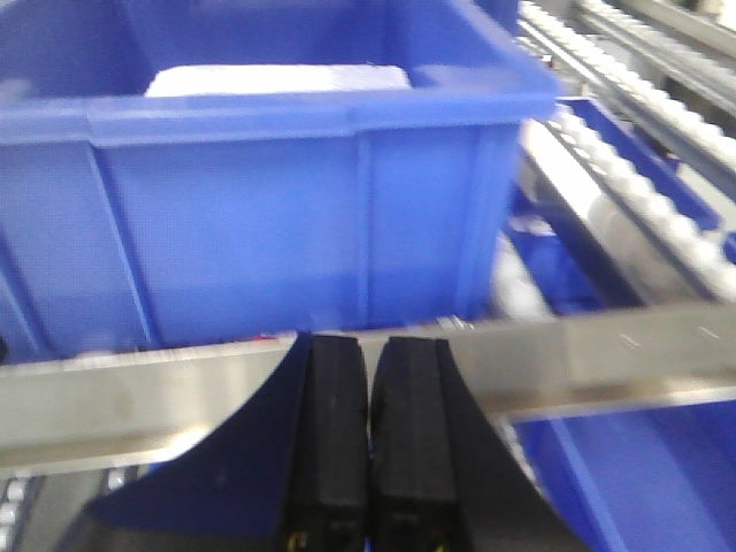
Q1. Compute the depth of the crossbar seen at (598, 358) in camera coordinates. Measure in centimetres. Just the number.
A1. 39.4

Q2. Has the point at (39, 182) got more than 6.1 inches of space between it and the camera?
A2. Yep.

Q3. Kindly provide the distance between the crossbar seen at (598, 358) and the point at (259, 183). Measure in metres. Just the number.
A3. 0.260

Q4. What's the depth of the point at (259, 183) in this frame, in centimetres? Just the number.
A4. 31.4

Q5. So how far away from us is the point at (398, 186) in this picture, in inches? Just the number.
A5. 12.9

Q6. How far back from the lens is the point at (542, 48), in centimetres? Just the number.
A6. 109.8

